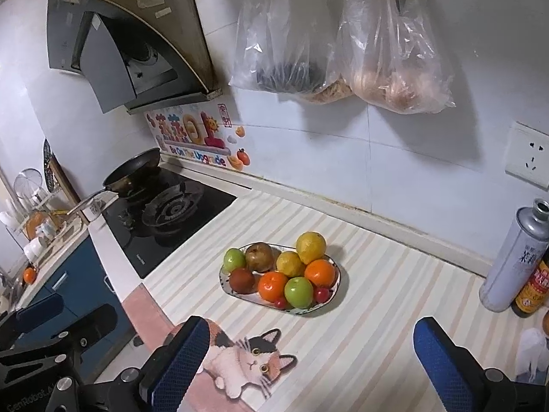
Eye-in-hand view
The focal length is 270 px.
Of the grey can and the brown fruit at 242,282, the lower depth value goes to the grey can.
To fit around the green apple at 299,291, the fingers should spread 5.4 cm.
